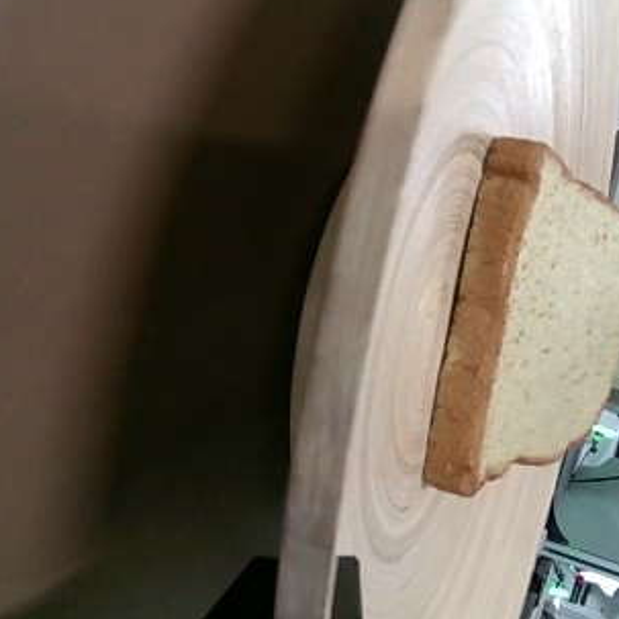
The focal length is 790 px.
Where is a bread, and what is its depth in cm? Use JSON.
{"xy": [534, 317], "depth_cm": 21.2}
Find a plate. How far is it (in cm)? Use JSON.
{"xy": [544, 50], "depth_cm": 21.3}
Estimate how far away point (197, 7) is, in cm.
11.9
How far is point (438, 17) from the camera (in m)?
0.117
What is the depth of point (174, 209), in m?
0.128
